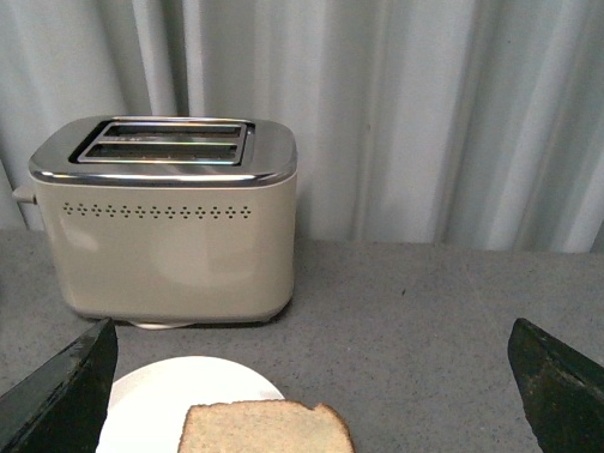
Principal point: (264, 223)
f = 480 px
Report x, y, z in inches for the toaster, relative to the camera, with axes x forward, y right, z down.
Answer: (16.8, -3.3, -0.4)
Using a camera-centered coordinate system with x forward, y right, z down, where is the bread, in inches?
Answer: (14.1, 0.2, 6.8)
